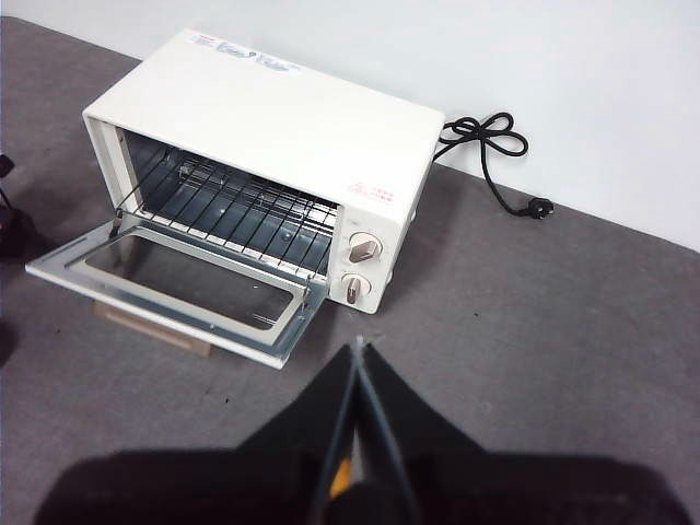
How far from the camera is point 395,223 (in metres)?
0.497

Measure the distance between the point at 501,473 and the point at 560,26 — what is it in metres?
0.741

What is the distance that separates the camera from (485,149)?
0.814 metres

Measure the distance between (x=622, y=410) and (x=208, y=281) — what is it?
0.560 metres

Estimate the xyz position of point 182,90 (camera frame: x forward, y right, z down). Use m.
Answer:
(0.570, -0.204, -0.197)

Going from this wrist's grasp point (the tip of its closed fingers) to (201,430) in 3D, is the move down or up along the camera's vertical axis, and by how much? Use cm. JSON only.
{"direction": "down", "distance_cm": 15.4}

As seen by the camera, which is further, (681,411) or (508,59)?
(508,59)

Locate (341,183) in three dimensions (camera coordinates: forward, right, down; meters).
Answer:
(0.513, -0.018, -0.081)

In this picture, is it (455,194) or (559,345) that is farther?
(455,194)

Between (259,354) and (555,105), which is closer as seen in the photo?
(259,354)

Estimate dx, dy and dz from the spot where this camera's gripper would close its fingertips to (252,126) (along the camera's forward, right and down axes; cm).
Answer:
(42.5, -12.0, -17.9)

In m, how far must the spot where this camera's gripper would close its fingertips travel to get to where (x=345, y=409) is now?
0.022

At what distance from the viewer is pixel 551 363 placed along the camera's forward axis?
0.661 m

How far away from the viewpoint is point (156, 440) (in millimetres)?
522

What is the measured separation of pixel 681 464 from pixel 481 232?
40.4cm

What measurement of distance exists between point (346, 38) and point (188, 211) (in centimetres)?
36.5

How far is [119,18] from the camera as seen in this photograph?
0.878 meters

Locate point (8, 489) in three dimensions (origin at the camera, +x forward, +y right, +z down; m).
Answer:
(0.471, -0.337, 0.220)

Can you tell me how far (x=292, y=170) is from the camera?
1.684 feet

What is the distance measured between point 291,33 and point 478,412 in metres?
0.637

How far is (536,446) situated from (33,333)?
601 millimetres

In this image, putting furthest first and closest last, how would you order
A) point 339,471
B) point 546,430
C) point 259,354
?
point 546,430, point 259,354, point 339,471

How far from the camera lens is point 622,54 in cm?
66.4

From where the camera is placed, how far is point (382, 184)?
522mm

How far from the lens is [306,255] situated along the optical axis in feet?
2.139

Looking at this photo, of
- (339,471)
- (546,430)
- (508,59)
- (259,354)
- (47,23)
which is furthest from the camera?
(47,23)

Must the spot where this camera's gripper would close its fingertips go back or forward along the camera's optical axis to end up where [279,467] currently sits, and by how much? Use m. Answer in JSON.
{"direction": "back", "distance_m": 0.068}
